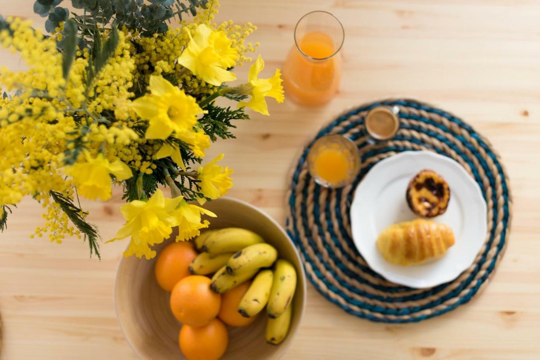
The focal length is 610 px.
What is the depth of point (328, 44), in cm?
94.9
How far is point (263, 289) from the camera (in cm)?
84.3
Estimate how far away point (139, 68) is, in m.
0.694
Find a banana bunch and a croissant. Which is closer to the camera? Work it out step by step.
Banana bunch: pixel (242, 267), depth ≈ 83.1 cm
Croissant: pixel (414, 242), depth ≈ 92.1 cm
Depths: 83.1 < 92.1
Closer to the camera: banana bunch
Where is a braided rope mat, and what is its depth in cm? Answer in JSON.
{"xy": [333, 221], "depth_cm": 98.3}
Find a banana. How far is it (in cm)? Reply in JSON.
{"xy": [230, 240], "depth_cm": 85.6}
